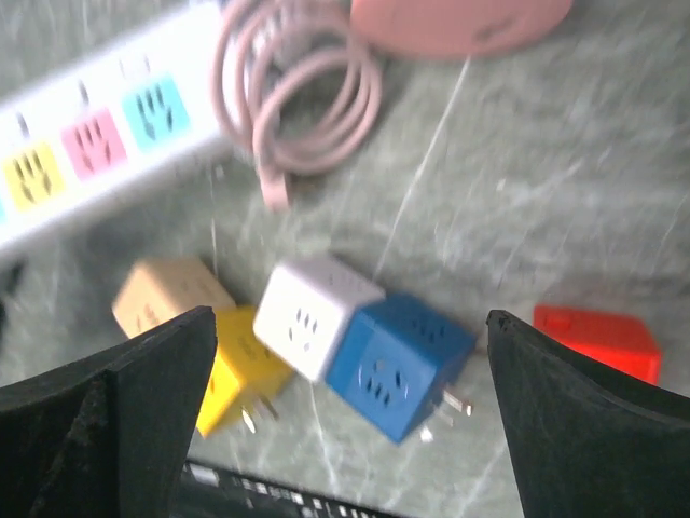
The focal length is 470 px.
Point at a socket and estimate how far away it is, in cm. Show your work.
Pixel: (94, 146)
Edge pixels: (83, 121), (105, 169)
Span in the image = √((105 - 83)² + (169 - 121)²) = 53 px
True span ≈ 3.0 cm
Depth = focal length × true span / span in the image = 470 × 3.0 / 53 = 26.6 cm
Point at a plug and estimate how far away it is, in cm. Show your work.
Pixel: (398, 362)
Edge pixels: (346, 332), (470, 412)
Span in the image = √((470 - 346)² + (412 - 332)²) = 148 px
True span ≈ 8.8 cm
Depth = focal length × true span / span in the image = 470 × 8.8 / 148 = 27.9 cm
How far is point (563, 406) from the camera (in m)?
0.088
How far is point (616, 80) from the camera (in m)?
0.251
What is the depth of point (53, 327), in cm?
44.9
